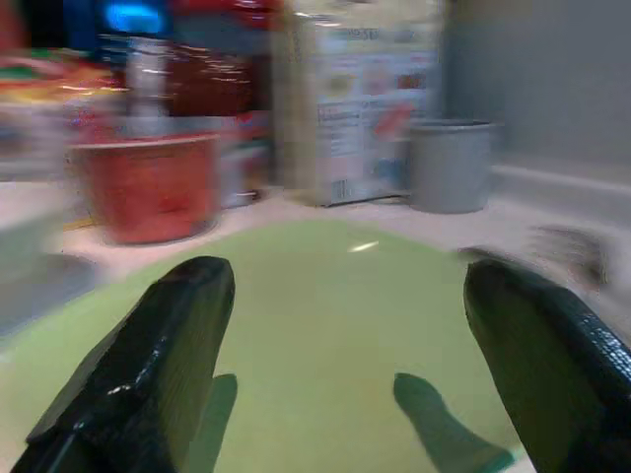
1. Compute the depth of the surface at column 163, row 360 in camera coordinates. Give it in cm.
6.1 centimetres
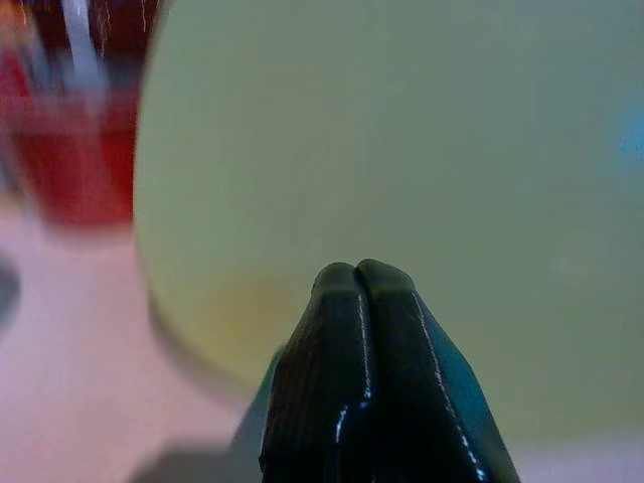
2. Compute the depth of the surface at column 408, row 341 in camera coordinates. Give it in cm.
6.5 centimetres
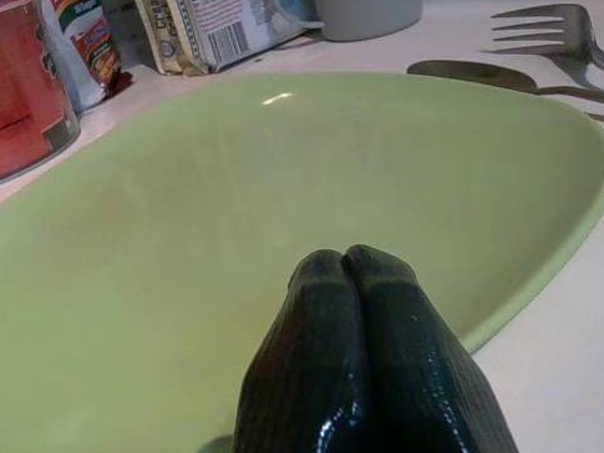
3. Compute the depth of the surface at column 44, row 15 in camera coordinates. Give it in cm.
33.8 centimetres
